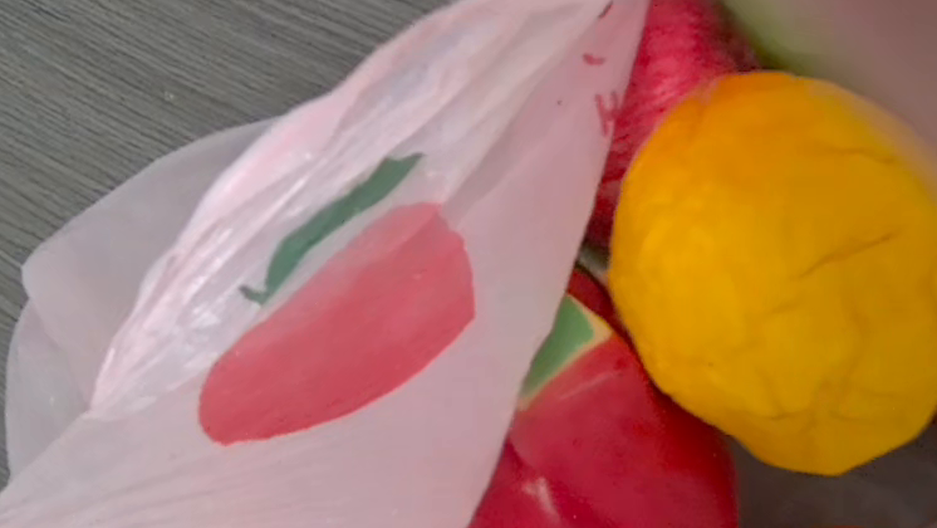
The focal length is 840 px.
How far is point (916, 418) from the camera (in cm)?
14.9
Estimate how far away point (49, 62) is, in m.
0.325
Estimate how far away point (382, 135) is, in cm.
14.6
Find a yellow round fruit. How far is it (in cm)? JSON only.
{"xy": [801, 247], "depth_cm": 14.0}
